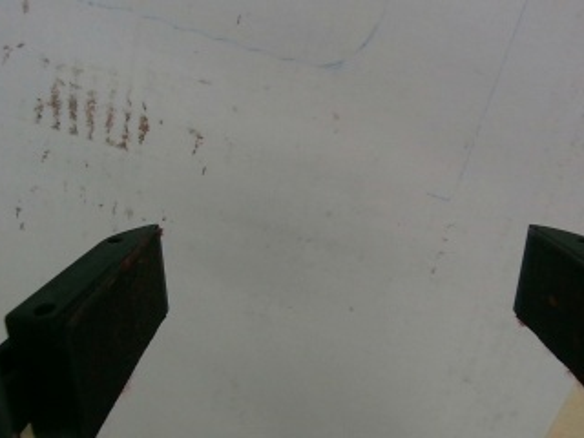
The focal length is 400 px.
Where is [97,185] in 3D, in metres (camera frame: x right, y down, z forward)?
(-0.125, -0.022, 0.259)

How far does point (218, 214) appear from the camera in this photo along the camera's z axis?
255 mm

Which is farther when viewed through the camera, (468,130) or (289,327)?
(289,327)

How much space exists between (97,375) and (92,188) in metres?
0.220

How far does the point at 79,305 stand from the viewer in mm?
63

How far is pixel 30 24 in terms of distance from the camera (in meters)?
0.238

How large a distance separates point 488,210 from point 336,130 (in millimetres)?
104

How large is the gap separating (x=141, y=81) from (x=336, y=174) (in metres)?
0.130

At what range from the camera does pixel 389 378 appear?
0.892 feet

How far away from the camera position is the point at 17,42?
0.242m

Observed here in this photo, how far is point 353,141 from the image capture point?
0.236m

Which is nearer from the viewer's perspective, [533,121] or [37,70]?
[533,121]

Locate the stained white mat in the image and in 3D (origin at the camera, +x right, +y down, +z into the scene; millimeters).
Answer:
[300, 183], at (5, -22, 245)

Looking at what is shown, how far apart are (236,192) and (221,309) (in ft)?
0.269

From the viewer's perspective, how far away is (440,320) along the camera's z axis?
25.8 cm

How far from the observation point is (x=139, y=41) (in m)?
0.234

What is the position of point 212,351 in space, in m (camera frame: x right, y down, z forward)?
(-0.056, 0.093, 0.281)

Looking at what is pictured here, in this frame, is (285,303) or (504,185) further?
(285,303)
